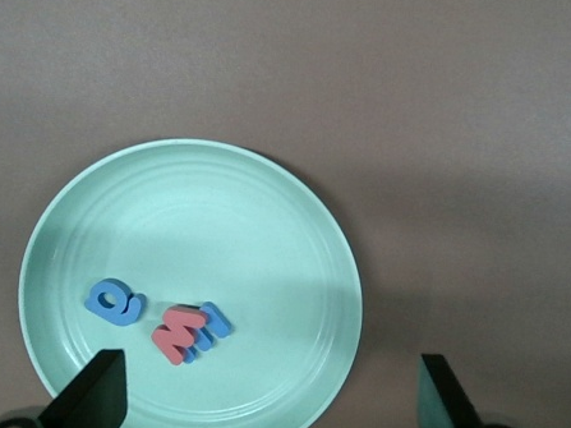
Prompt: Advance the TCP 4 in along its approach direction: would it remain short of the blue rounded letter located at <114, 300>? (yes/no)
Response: yes

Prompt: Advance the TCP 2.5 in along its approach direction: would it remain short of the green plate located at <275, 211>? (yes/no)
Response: yes

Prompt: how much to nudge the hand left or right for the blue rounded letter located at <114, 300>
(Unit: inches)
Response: Probably 4.3 in to the left.

